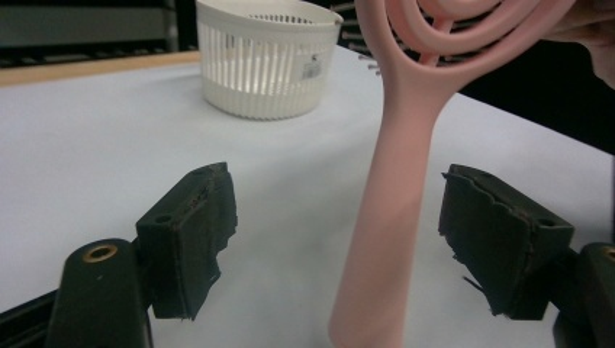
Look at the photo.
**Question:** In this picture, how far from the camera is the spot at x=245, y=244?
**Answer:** 203 mm

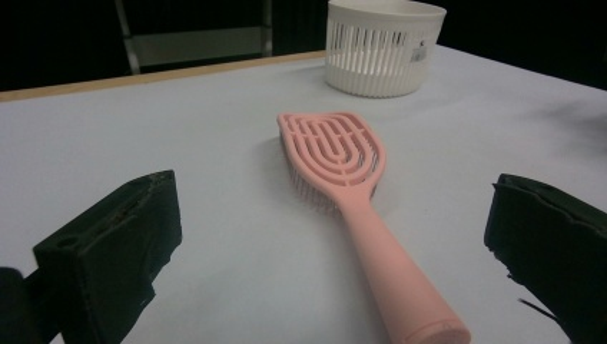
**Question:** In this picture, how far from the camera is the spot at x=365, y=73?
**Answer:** 387 mm

